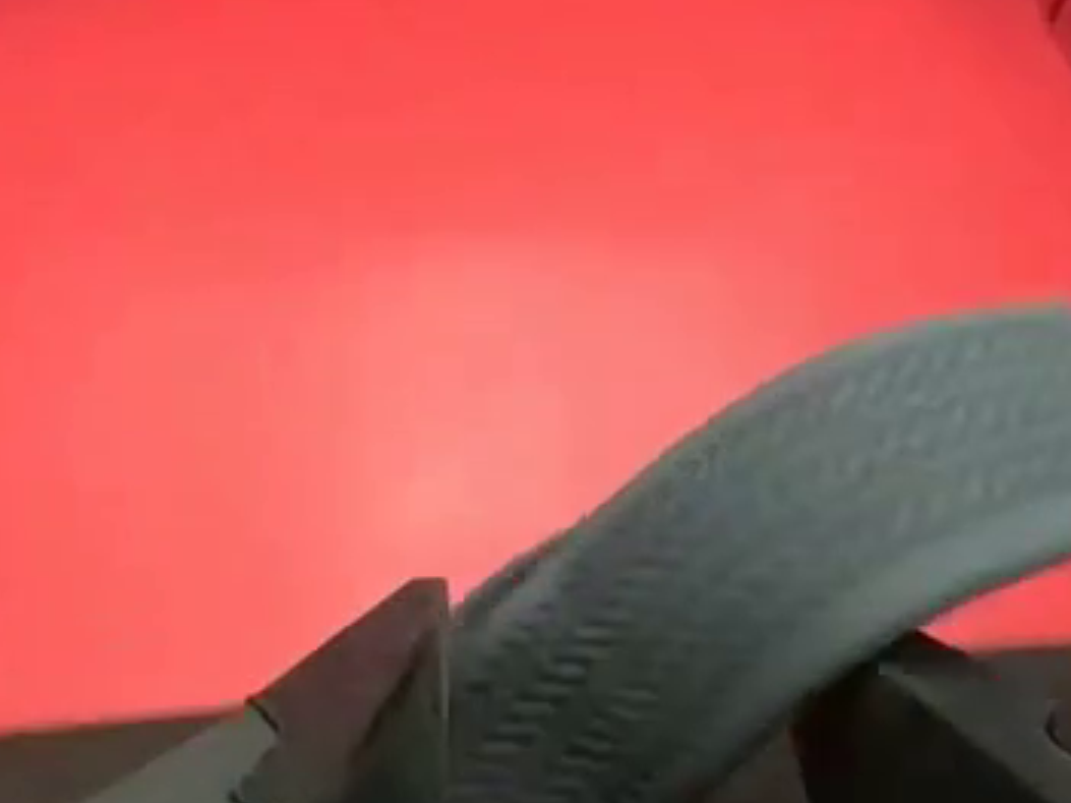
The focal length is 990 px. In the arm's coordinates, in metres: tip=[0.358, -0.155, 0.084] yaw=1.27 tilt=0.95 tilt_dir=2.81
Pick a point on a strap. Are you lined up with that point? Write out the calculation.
Strap: at (977, 447)
Where the gripper would land if lowered straight down: (610, 612)
Gap right in the image ≈ 0.029 m
Gap up in the image ≈ 0.003 m
Image right, in the arm's axes = (cos(yaw), sin(yaw)) = (cos(1.27), sin(1.27)) = (0.296, 0.955)
Image up, in the arm's axes = (-sin(yaw), cos(yaw)) = (-0.955, 0.296)
Move = gap right × image right + gap up × image up = 0.029 × (0.296, 0.955) + 0.003 × (-0.955, 0.296) = (0.006, 0.029) m
Target = tip + move = (0.358, -0.155) + (0.006, 0.029) = (0.364, -0.126) m
Length of the move = √(0.006² + 0.029²) = 0.030 m
Lined up (within 0.02 m)? 0.030 ≥ 0.02, so no
